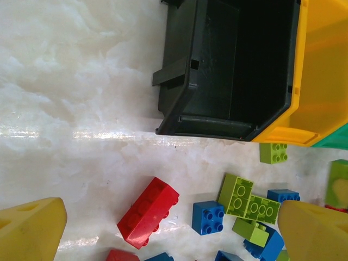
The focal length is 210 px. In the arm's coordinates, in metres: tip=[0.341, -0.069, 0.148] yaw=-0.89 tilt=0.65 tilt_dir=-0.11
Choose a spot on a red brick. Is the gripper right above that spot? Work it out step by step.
Red brick: pixel (148, 212)
Spot straight below the gripper: (107, 164)
Error right in the image ~ 0.032 m
Error up in the image ~ -0.044 m
Image right, in the arm's axes = (cos(yaw), sin(yaw)) = (cos(-0.89), sin(-0.89)) = (0.629, -0.777)
Image up, in the arm's axes = (-sin(yaw), cos(yaw)) = (0.777, 0.629)
Move = error right * image right + error up * image up = 0.032 * (0.629, -0.777) + (-0.044) * (0.777, 0.629) = (-0.014, -0.053) m
New position = tip + move = (0.341, -0.069) + (-0.014, -0.053) = (0.327, -0.122) m
Distance to move = sqrt((-0.014)**2 + (-0.053)**2) = 0.055 m
Lined up (within 0.02 m)? 0.055 >= 0.02, so no
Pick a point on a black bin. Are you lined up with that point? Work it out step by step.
Black bin: pixel (228, 65)
Spot straight below the gripper: (107, 164)
Error right in the image ~ 0.148 m
Error up in the image ~ 0.117 m
Image right, in the arm's axes = (cos(yaw), sin(yaw)) = (cos(-0.89), sin(-0.89)) = (0.629, -0.777)
Image up, in the arm's axes = (-sin(yaw), cos(yaw)) = (0.777, 0.629)
Move = error right * image right + error up * image up = 0.148 * (0.629, -0.777) + 0.117 * (0.777, 0.629) = (0.184, -0.041) m
New position = tip + move = (0.341, -0.069) + (0.184, -0.041) = (0.525, -0.110) m
Distance to move = sqrt(0.184**2 + (-0.041)**2) = 0.189 m
Lined up (within 0.02 m)? 0.189 >= 0.02, so no
